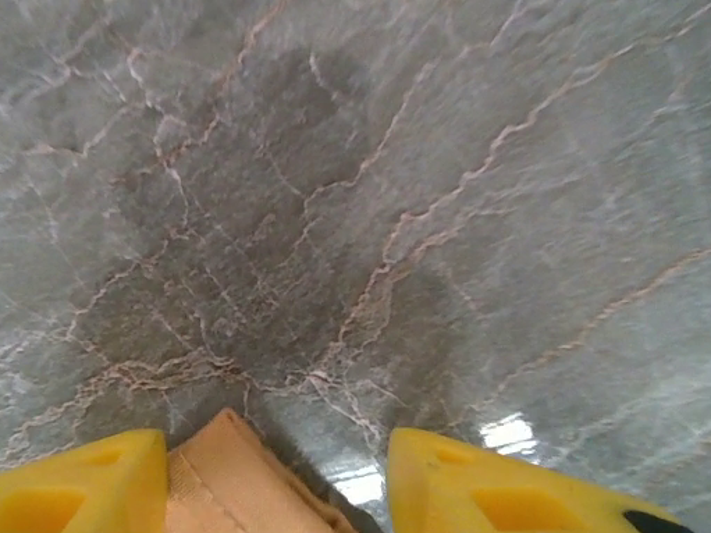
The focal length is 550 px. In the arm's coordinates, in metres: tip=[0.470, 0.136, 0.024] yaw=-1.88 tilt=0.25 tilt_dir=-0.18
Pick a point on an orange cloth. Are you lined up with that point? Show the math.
Orange cloth: pixel (246, 525)
Where the gripper would land: (278, 442)
Offset right in the picture ~ -0.006 m
Offset up in the picture ~ -0.017 m
Picture right, in the arm's axes = (cos(yaw), sin(yaw)) = (cos(-1.88), sin(-1.88)) = (-0.304, -0.953)
Picture up, in the arm's axes = (-sin(yaw), cos(yaw)) = (0.953, -0.304)
Move = offset right * picture right + offset up * picture up = -0.006 * (-0.304, -0.953) + (-0.017) * (0.953, -0.304) = (-0.014, 0.011) m
Goal = tip + move = (0.470, 0.136) + (-0.014, 0.011) = (0.456, 0.147) m
Distance to move = sqrt((-0.014)**2 + 0.011**2) = 0.018 m
Lined up (within 0.02 m)? 0.018 < 0.02, so yes
